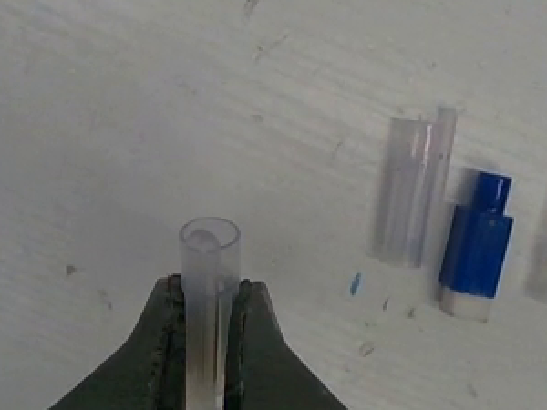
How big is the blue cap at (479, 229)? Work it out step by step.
Real size ≈ 3.4 cm
Endpoints: (465, 294), (493, 173)
Size in the image = √((493 − 465)² + (294 − 173)²) = 124 px
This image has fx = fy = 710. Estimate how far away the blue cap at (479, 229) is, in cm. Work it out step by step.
Distance from the camera = focal length × real size / size in the image = 710 × 3.4 / 124 = 19.5 cm
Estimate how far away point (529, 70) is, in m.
0.196
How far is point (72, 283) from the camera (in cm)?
19.1
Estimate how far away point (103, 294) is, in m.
0.192
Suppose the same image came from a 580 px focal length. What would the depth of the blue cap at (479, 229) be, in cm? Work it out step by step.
Distance from the camera = focal length × real size / size in the image = 580 × 3.4 / 124 = 15.9 cm
